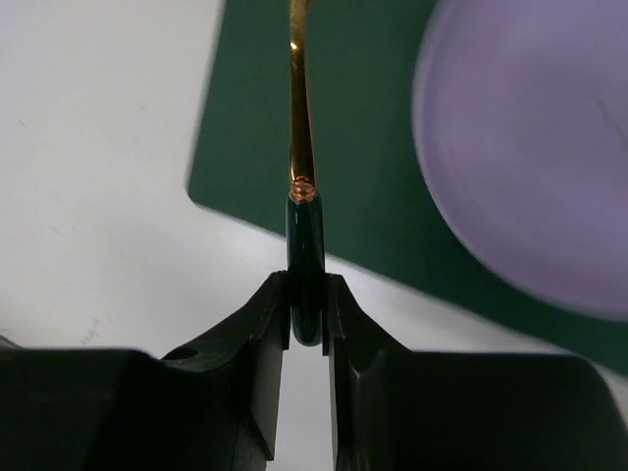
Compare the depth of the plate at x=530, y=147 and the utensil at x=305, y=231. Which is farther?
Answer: the plate
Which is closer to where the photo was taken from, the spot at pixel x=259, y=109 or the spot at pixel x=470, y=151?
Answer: the spot at pixel x=470, y=151
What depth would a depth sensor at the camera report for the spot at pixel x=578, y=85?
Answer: approximately 0.185 m
